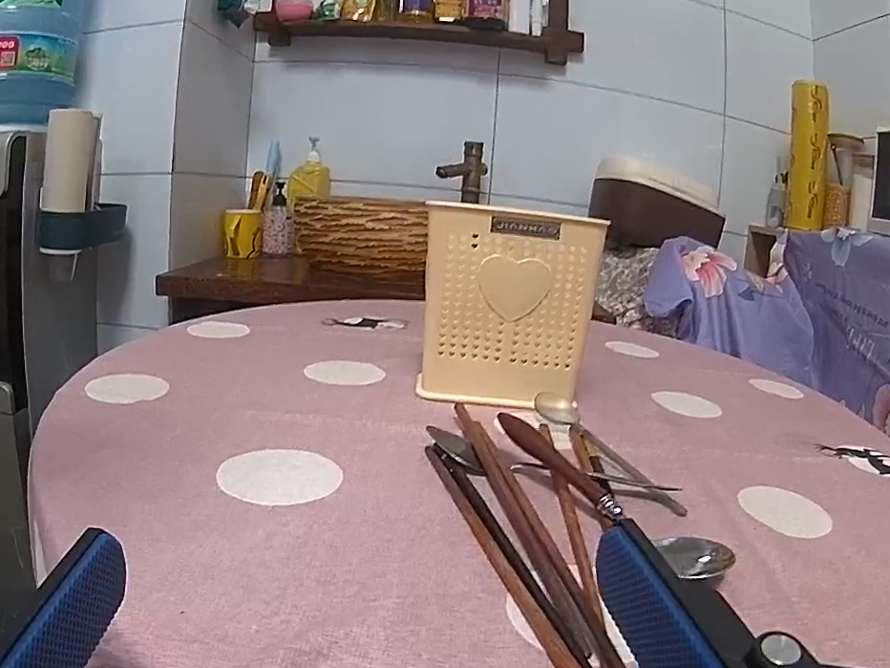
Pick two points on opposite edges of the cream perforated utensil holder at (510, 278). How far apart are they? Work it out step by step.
Physical size: about 13.0 cm
Opposite edges: (425, 299), (590, 315)
Size in pixels = sqrt((590 - 425)^2 + (315 - 299)^2) = 166 px
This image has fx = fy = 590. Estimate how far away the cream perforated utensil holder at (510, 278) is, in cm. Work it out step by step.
Depth = focal length * physical size / size in pixels = 590 * 13.0 / 166 = 46.2 cm
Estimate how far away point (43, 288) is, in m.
0.886
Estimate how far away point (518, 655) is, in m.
0.194
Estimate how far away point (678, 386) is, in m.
0.529
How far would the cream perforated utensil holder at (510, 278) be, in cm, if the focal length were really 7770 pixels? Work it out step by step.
Depth = focal length * physical size / size in pixels = 7770 * 13.0 / 166 = 608.5 cm
